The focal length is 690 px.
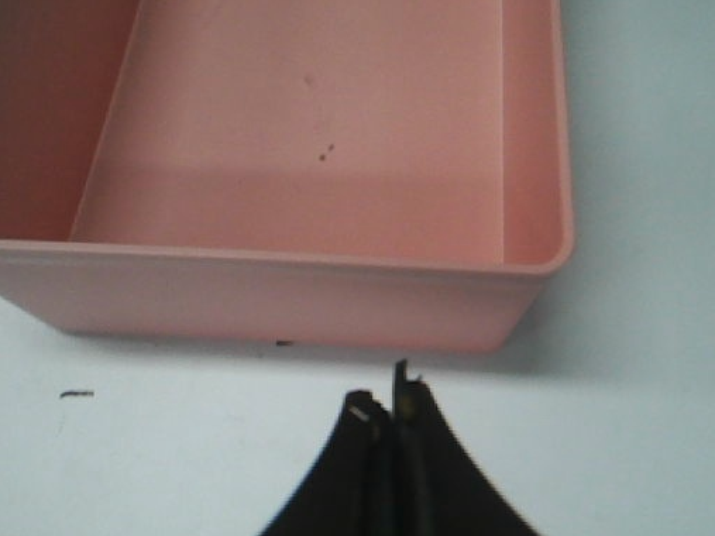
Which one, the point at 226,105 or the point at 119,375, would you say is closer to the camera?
the point at 119,375

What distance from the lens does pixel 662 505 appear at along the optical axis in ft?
0.957

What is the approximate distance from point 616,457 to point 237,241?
0.677 ft

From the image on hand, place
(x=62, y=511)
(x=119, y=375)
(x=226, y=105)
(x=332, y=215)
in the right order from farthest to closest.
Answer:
1. (x=226, y=105)
2. (x=332, y=215)
3. (x=119, y=375)
4. (x=62, y=511)

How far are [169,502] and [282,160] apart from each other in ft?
0.592

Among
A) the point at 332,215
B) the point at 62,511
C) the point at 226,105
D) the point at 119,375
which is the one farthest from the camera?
the point at 226,105

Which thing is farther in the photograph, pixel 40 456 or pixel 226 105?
pixel 226 105

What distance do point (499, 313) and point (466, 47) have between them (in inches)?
7.95

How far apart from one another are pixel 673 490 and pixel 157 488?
0.220 metres

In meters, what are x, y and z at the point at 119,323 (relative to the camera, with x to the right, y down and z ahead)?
(-0.109, 0.025, 0.322)

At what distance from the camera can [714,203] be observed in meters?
0.356

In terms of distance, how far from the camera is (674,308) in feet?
1.086

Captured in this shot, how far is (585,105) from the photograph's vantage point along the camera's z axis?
0.390 meters

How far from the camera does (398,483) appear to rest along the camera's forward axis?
0.323ft

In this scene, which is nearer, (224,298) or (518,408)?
(224,298)

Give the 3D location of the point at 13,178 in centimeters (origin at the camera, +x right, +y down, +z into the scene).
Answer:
(-15.3, -4.0, 31.5)

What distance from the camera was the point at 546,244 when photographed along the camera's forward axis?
0.255m

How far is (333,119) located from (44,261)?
187 millimetres

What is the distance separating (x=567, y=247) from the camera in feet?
0.757

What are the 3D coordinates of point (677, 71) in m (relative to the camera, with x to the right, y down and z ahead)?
(0.185, -0.114, 0.398)

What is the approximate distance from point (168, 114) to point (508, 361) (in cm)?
23.2

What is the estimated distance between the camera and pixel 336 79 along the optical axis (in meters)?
0.402

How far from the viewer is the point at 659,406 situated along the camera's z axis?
0.310m
